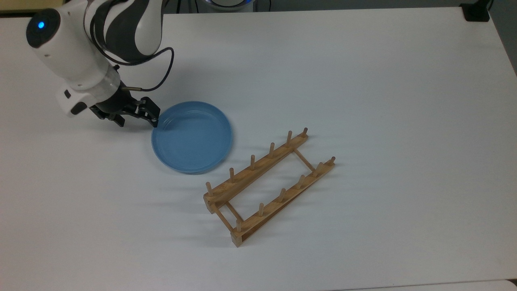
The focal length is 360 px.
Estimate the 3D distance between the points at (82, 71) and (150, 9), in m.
0.164
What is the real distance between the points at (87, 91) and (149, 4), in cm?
20.6
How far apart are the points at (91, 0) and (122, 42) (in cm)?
10.4
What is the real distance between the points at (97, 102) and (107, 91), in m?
0.031
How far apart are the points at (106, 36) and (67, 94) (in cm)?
16.7
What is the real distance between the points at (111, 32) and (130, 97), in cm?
19.6
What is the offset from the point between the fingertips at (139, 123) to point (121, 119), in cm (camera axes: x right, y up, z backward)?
-4.3, 1.0, 0.1
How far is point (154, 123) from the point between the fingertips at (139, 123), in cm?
5.0
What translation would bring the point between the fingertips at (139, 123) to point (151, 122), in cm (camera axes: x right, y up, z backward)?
4.1, 0.0, 3.8
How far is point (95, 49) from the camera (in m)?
0.662
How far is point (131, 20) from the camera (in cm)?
59.7
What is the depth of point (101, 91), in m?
0.696
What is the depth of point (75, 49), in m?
0.604
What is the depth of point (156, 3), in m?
0.624
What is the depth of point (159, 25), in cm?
64.0
